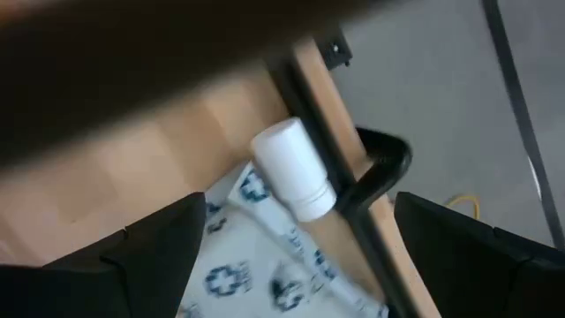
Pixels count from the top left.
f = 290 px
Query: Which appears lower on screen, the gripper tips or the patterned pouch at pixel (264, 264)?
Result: The patterned pouch at pixel (264, 264).
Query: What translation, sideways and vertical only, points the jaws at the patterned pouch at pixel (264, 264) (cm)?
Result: 2.2 cm left; 7.1 cm down.
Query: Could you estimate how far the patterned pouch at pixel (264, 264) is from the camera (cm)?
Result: 18.3 cm.
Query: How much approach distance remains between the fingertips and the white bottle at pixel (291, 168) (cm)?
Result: 7.0 cm.
